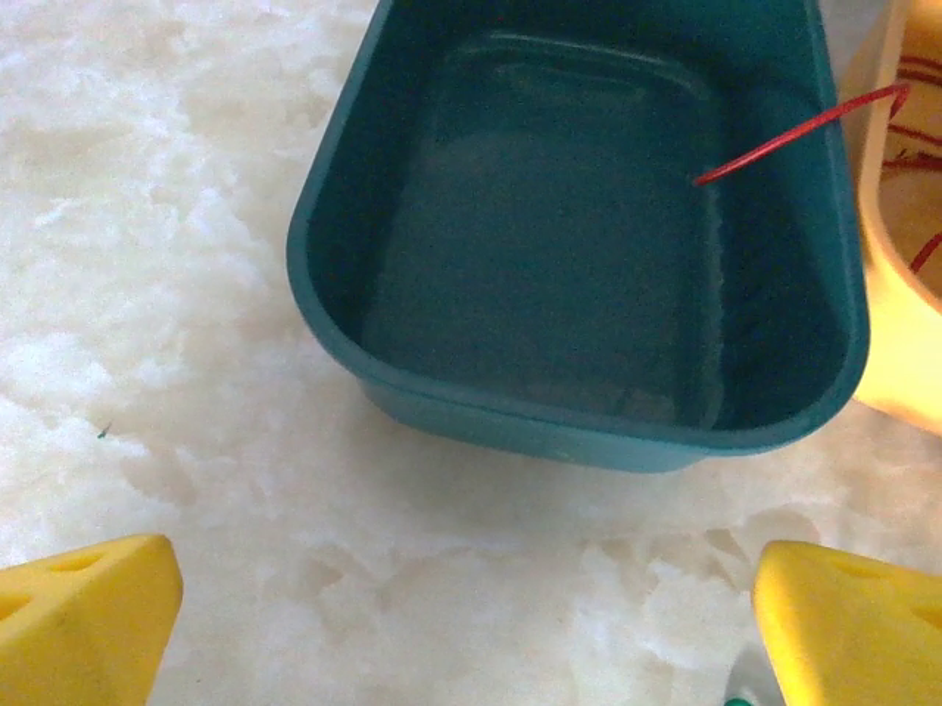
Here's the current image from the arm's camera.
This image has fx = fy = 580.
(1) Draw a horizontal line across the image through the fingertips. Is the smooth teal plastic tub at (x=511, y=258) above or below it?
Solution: In the image, the smooth teal plastic tub at (x=511, y=258) is above the fingertips.
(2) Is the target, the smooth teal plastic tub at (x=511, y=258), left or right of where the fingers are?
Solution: To bring the tool in line with the smooth teal plastic tub at (x=511, y=258), nudge it right.
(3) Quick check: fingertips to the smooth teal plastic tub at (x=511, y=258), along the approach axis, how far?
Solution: The forward offset of the smooth teal plastic tub at (x=511, y=258) from the gripper's fingertips along the tool axis is 16.4 cm.
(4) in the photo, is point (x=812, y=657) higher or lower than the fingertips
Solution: In the photo, point (x=812, y=657) appears lower than the fingertips.
